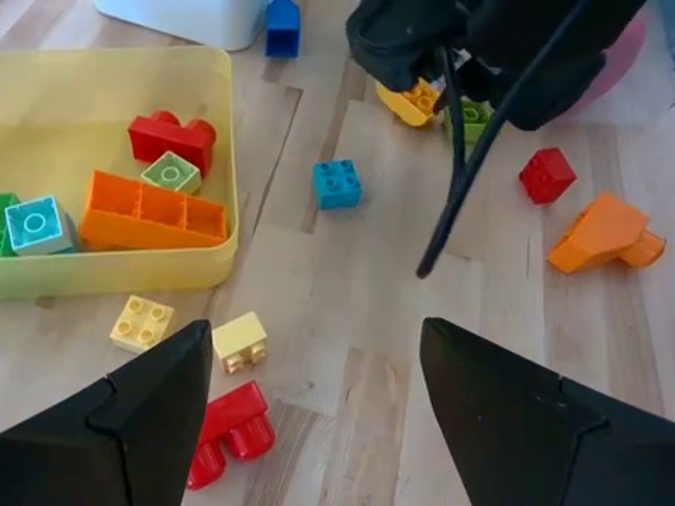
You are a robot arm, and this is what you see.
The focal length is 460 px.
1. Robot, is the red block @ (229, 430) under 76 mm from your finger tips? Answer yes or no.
no
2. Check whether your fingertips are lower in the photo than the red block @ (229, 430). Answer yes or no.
no
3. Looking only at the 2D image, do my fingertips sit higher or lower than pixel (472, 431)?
higher
